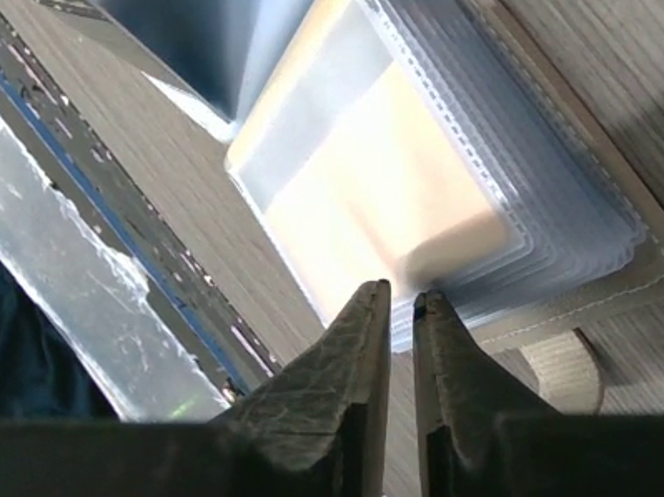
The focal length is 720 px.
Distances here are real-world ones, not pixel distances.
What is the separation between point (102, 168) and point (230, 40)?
0.214 meters

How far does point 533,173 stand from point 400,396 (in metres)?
0.149

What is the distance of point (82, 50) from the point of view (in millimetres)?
277

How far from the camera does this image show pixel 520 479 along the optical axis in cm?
3.7

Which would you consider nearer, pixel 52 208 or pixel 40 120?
pixel 40 120

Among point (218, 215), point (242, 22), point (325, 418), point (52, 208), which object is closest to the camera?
point (325, 418)

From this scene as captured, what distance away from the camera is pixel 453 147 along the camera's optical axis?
0.372 ft

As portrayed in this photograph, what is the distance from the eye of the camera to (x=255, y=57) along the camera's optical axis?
149 millimetres

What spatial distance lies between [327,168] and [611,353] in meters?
0.071

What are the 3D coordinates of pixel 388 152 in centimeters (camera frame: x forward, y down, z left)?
(12.8, -1.7, -1.0)

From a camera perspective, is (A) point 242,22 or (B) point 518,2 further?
(A) point 242,22

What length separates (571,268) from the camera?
0.371 ft

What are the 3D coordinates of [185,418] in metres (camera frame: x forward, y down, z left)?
(0.558, 0.126, 0.107)

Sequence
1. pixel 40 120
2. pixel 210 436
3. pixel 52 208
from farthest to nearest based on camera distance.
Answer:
1. pixel 52 208
2. pixel 40 120
3. pixel 210 436

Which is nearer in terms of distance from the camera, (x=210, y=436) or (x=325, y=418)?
(x=210, y=436)

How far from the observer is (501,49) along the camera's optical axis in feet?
0.373

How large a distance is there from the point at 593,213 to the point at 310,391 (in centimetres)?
5.5

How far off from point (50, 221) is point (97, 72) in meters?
0.245

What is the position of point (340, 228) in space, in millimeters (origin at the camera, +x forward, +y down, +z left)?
(156, -4, -2)

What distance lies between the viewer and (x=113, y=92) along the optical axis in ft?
0.914

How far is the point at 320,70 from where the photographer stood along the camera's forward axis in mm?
131

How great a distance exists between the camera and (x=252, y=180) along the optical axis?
17.9 centimetres
